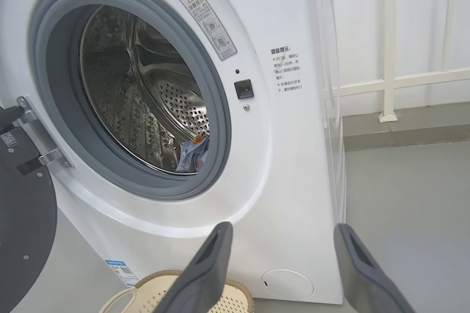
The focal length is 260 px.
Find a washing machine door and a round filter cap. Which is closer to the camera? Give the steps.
Washing machine door: at (18, 225), depth ≈ 40.1 cm
Round filter cap: at (286, 284), depth ≈ 49.0 cm
Depths: 40.1 < 49.0
Closer: washing machine door
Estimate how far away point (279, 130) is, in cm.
32.0
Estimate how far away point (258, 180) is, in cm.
38.7
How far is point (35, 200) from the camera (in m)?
0.42
